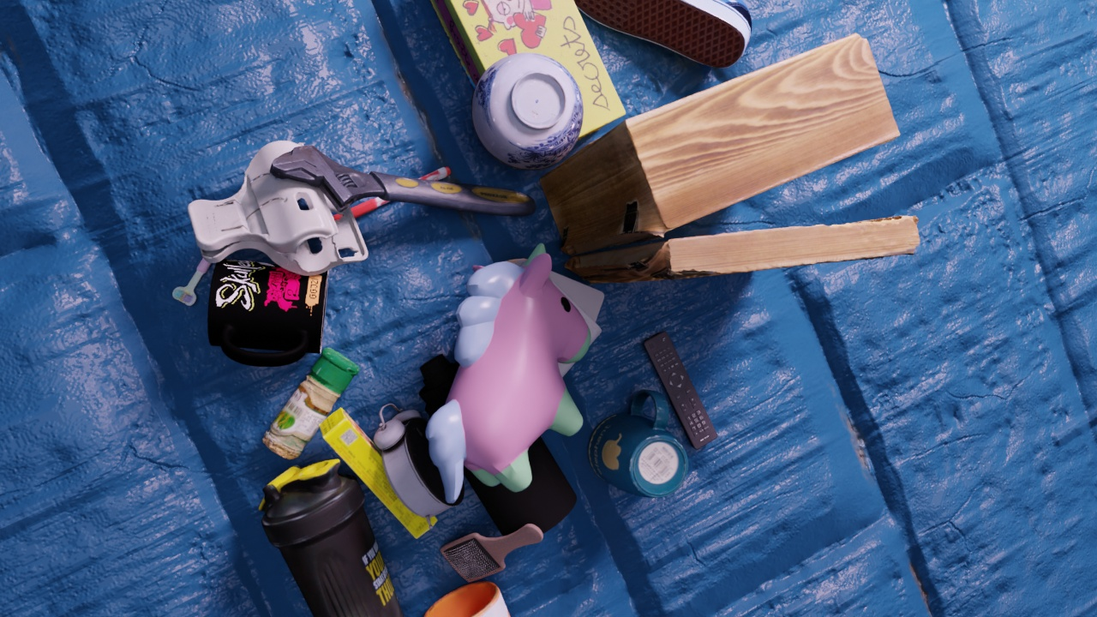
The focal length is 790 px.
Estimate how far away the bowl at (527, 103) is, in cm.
74.8
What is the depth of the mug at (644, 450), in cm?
82.5
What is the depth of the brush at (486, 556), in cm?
78.3
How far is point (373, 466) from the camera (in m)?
0.76
